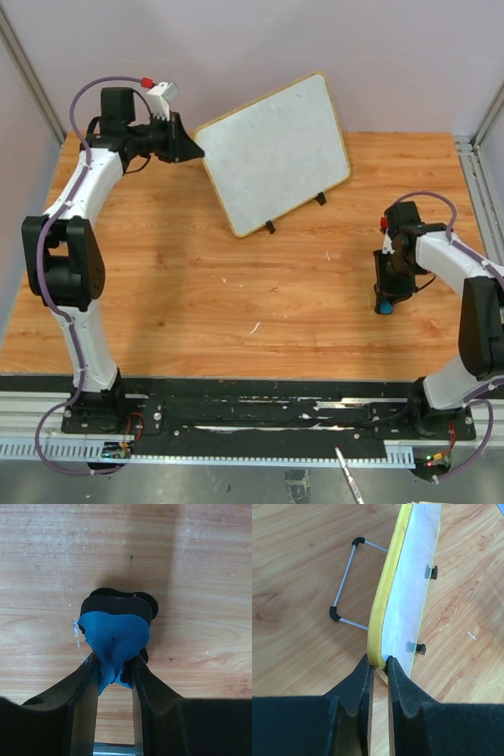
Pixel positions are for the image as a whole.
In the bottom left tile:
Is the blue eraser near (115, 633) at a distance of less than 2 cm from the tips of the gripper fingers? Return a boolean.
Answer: False
